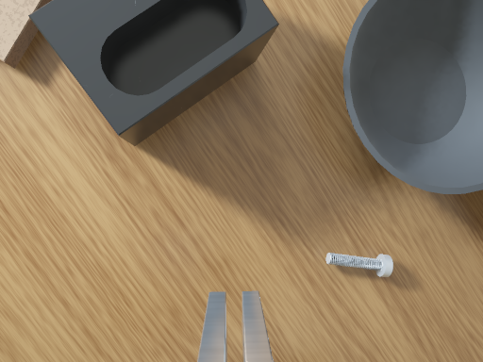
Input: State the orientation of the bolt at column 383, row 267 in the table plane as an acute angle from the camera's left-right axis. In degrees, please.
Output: 9
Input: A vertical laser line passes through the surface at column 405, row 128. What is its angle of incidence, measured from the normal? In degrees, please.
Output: 0
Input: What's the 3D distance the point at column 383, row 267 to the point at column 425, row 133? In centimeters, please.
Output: 7.3
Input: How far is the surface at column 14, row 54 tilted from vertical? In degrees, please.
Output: 1
